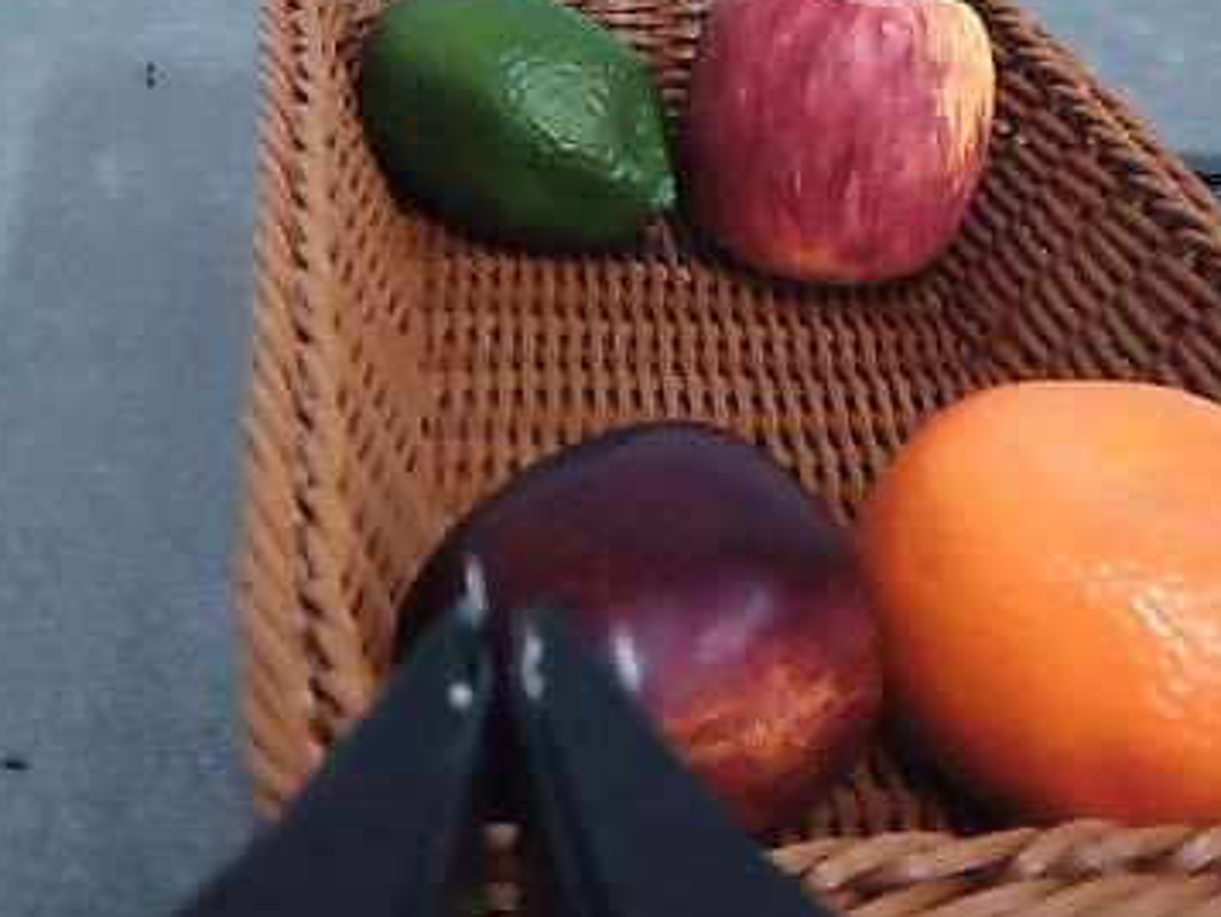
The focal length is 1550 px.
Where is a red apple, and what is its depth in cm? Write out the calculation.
Pixel: (839, 107)
Edge pixels: (684, 114), (986, 152)
Size in pixels = sqrt((986 - 684)^2 + (152 - 114)^2) = 304 px
Actual size ≈ 6.8 cm
Depth = focal length * actual size / size in pixels = 1550 * 6.8 / 304 = 34.7 cm
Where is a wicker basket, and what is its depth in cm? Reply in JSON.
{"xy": [422, 357], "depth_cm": 33.1}
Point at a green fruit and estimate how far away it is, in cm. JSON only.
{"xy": [514, 118], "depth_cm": 34.7}
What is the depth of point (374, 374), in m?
0.277
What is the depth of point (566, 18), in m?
0.363
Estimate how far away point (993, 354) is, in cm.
35.5
